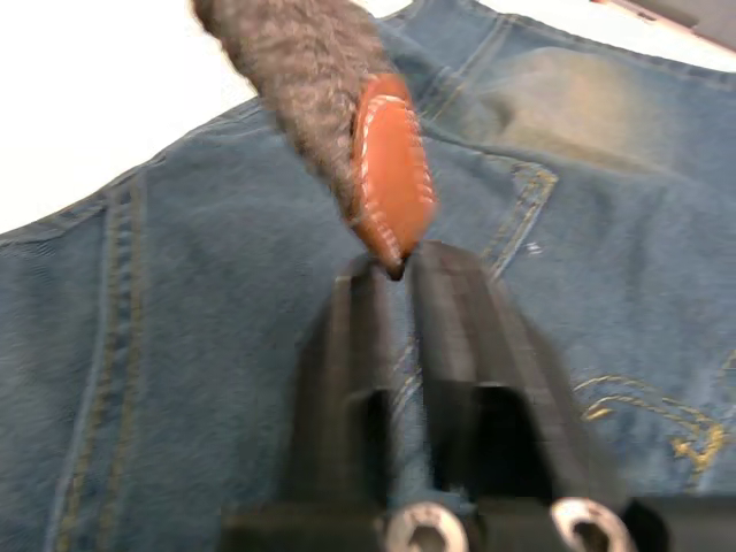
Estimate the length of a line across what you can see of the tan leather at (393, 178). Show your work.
Real size: about 4.0 cm
Edges: (390, 274), (398, 76)
Size in the image = sqrt((398 - 390)^2 + (274 - 76)^2) = 198 px
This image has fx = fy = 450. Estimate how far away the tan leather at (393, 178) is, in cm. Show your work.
Distance from the camera = focal length * real size / size in the image = 450 * 4.0 / 198 = 9.1 cm
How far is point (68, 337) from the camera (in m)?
0.149
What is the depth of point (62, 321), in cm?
15.2
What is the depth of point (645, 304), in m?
0.178
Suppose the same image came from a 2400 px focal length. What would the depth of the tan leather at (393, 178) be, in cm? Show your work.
Distance from the camera = focal length * real size / size in the image = 2400 * 4.0 / 198 = 48.5 cm
